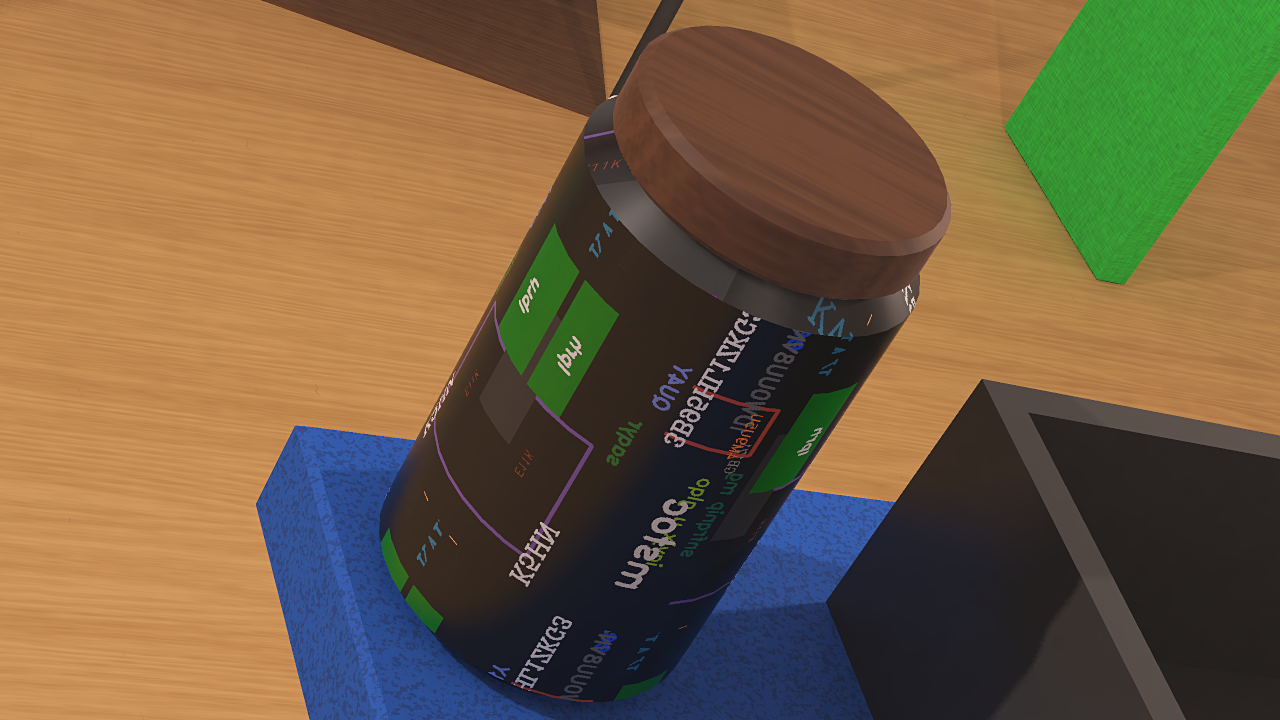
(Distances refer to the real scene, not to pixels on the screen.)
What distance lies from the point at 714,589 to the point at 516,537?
0.151ft

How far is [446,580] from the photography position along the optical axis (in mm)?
526

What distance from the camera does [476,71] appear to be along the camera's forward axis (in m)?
2.496

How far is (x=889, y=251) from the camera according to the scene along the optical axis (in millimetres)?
474

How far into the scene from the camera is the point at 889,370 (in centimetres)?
243.2

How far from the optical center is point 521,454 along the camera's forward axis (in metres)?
0.505

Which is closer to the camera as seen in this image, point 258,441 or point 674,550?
point 674,550

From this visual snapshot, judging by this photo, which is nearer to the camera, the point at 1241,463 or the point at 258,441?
the point at 1241,463

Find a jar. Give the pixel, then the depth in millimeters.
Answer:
(661, 362), 482 millimeters

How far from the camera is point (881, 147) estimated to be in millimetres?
501

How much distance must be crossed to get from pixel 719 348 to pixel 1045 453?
0.111 m

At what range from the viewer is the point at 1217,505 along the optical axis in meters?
0.608

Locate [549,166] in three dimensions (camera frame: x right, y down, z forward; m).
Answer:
(-0.087, -0.186, 2.435)

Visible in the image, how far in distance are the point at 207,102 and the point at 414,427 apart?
0.409m

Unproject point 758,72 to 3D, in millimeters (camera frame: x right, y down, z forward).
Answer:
(23, -57, 501)

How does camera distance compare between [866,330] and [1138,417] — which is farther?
[1138,417]

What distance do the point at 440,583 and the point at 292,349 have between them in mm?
1546

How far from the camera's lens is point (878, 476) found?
228.9 centimetres
